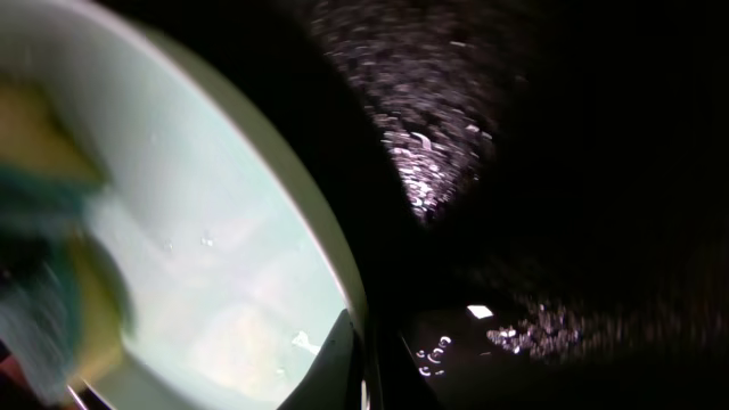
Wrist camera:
1. the depth at the point at x=500, y=114, in millimetres?
approximately 70 millimetres
2. Guess how far the point at x=133, y=54 is from the lens. [millimetres]
approximately 103 millimetres
3. does the point at x=117, y=370 sit further than 260 millimetres away from the lens
no
4. Assess if the point at x=84, y=345 is at a larger distance from the camera than the point at x=347, y=75.
yes
5. Tell me how far into the scene the point at x=550, y=285 sits, measured from the camera. [millimetres]
approximately 81 millimetres
6. How far away does the point at x=121, y=188 sit from the point where this was shot, in millimetres?
approximately 130 millimetres
